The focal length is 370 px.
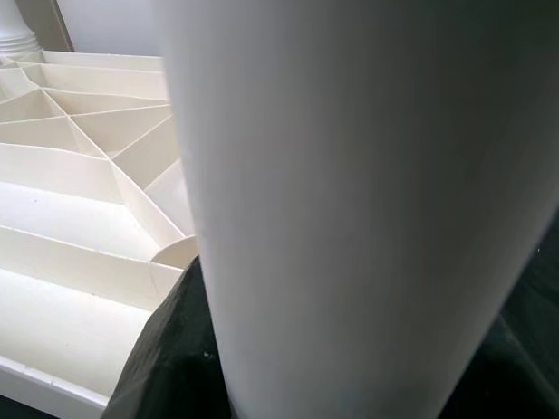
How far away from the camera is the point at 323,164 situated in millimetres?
45

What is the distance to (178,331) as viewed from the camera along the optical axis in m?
0.059

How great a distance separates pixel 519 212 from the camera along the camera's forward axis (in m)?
0.049

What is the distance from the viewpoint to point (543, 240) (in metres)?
0.067

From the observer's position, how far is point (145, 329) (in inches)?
2.56

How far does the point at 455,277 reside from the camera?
0.172ft

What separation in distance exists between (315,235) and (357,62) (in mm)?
22

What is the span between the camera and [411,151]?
0.043 meters

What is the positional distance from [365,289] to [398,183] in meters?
0.017

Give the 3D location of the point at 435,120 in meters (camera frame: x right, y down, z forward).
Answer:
(0.018, -0.010, 0.042)

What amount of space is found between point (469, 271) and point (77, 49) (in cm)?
55.6

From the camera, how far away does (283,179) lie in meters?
0.048

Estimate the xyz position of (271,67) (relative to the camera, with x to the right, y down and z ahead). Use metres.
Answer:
(-0.001, -0.016, 0.042)

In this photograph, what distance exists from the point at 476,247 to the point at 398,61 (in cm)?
2.8

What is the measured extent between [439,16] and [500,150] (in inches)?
0.69

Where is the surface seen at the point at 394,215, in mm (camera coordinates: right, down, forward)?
(15, 1, 47)

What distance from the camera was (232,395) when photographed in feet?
0.201
